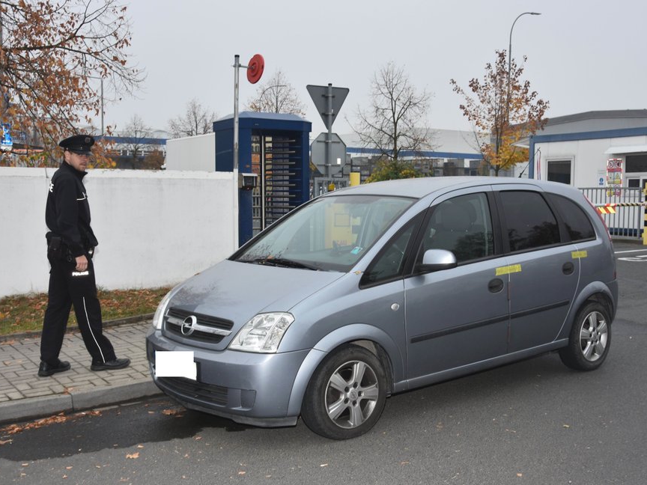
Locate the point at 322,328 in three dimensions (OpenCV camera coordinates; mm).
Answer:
(-7, 539, 4457)

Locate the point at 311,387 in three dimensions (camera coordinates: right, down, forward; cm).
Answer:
(-7, 91, 447)

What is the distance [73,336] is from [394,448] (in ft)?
14.4

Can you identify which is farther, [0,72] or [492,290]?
[0,72]

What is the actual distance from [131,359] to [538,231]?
3.80 metres

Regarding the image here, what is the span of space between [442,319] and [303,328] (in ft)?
3.85

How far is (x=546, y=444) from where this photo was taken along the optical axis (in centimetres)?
455

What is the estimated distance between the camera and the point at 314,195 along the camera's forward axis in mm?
12757

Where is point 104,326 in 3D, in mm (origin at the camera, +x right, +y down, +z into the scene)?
(-2444, 940, 7964)

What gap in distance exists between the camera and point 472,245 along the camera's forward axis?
5443mm

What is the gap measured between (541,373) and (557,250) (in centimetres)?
114

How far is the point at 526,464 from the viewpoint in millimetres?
4237

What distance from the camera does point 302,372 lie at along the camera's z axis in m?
4.39

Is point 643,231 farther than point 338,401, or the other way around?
point 643,231

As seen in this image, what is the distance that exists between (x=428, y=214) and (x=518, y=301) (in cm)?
104

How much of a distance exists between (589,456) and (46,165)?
30.6 ft

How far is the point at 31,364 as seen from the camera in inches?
254

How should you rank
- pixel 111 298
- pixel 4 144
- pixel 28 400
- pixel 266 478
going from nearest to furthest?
pixel 266 478 → pixel 28 400 → pixel 111 298 → pixel 4 144

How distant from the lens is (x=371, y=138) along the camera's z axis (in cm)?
4083

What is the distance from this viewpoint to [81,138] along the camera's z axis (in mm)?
5830

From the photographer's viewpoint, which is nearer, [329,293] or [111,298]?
[329,293]

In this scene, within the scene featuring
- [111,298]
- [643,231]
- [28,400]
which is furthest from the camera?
[643,231]

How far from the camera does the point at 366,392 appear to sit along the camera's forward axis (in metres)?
4.69
